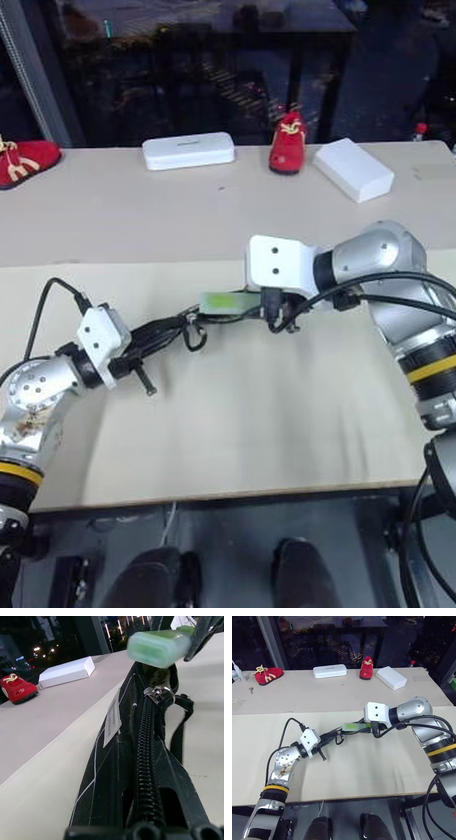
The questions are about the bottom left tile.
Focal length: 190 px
Between the spot at 213,784 and the spot at 65,772, the object deeper in the scene is the spot at 65,772.
Checking the spot at 164,703 against the spot at 220,787, the one with less depth is the spot at 164,703.
The vector from the spot at 164,703 to the spot at 65,772 has a length of 15 centimeters.
The spot at 80,669 has a depth from the camera of 54 centimeters.
The spot at 102,659 has a depth from the camera of 72 centimeters.
Looking through the camera, the spot at 70,808 is about 17 centimeters away.
